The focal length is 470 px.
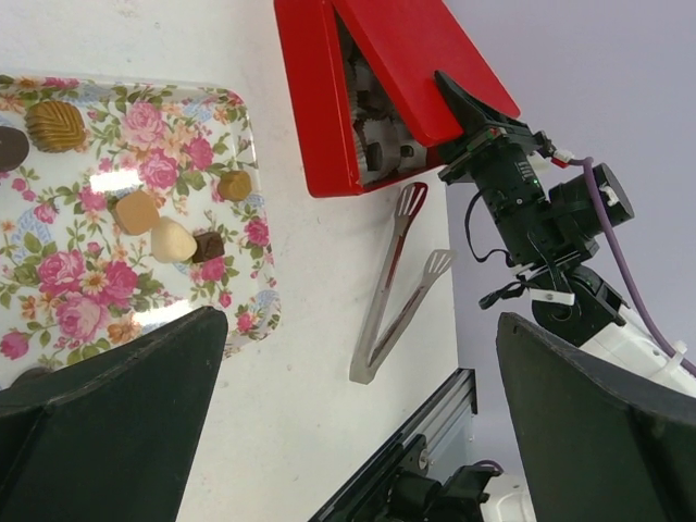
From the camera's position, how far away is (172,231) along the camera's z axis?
1.143 feet

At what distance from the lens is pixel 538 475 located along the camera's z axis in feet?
0.353

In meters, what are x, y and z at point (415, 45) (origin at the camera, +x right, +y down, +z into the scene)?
(0.069, -0.216, 0.469)

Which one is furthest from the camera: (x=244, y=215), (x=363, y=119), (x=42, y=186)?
(x=363, y=119)

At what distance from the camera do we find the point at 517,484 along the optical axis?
545mm

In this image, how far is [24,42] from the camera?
28.5 cm

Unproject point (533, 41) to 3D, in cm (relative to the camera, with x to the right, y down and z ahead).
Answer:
(27.5, -32.4, 68.0)

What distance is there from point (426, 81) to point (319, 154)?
0.414ft

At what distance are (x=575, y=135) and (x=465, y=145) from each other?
0.328 meters

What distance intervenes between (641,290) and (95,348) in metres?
0.708

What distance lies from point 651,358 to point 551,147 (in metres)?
0.248

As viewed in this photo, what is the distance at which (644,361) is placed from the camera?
0.400 metres

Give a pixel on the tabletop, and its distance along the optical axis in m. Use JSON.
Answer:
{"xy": [330, 272], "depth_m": 0.526}

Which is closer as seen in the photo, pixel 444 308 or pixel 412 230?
pixel 412 230

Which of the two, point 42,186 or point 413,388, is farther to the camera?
point 413,388

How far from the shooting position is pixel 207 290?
1.281 ft

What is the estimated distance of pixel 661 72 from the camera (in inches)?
23.79

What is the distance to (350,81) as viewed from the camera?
0.441m
